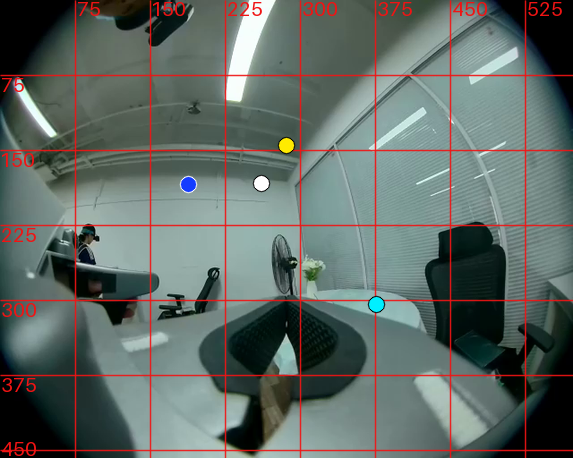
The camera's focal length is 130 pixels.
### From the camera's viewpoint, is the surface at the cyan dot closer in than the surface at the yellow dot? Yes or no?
Yes.

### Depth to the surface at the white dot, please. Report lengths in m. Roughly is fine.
About 2.5 m.

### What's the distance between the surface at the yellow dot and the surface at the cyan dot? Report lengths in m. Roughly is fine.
Around 3.1 m.

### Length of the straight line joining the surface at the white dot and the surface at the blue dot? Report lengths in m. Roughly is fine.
My estimate is 1.3 m.

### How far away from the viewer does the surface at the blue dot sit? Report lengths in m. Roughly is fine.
2.0 m.

